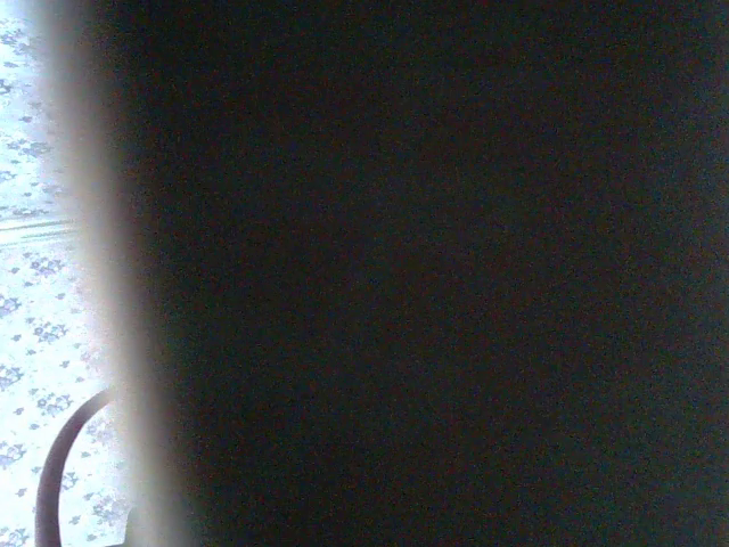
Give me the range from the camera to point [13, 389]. 68.1 cm
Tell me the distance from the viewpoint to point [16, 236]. 74.5 cm
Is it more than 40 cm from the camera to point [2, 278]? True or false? True
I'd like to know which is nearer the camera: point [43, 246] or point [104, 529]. Point [104, 529]
